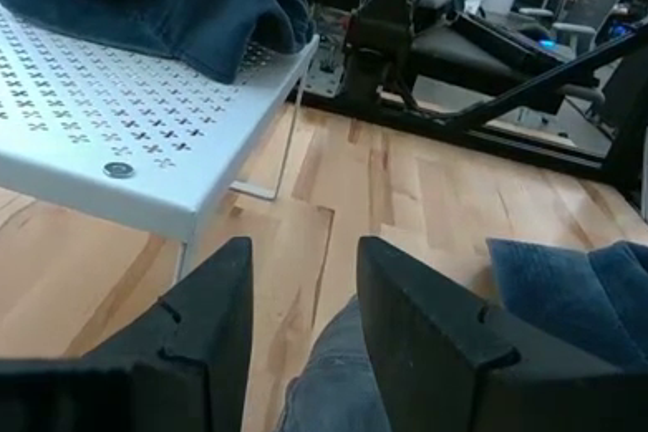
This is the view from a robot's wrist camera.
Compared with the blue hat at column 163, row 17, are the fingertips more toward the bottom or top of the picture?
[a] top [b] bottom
[b]
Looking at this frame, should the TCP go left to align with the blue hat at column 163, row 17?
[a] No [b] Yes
[b]
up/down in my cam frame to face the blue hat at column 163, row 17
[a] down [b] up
[b]
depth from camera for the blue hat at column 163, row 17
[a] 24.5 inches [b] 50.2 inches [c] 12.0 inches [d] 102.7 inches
[c]
